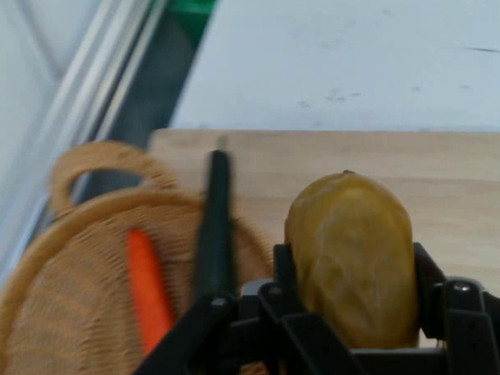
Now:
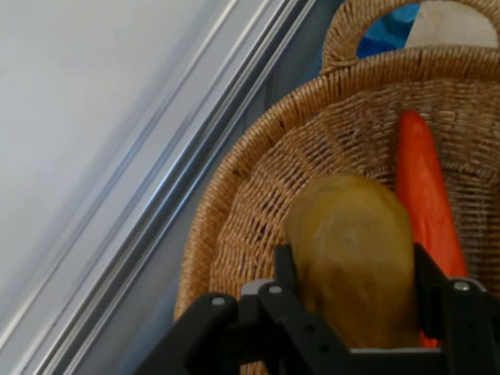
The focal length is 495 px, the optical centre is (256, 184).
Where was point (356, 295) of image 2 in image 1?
moved
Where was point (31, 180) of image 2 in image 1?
out of view
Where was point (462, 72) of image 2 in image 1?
[149, 201]
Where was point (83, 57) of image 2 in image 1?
out of view
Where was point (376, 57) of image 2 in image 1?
[87, 202]
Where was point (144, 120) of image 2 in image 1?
out of view
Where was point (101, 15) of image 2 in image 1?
out of view
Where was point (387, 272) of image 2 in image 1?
moved
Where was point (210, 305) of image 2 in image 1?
on the gripper
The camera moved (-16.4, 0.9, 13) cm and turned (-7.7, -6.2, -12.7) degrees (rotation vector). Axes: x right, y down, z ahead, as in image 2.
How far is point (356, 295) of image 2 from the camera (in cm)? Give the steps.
In image 1: it moved, so can't triangulate
Estimated depth ≈ 15.0 cm
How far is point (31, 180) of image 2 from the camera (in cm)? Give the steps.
In image 1: out of view, so can't triangulate
Estimated depth ≈ 43.7 cm
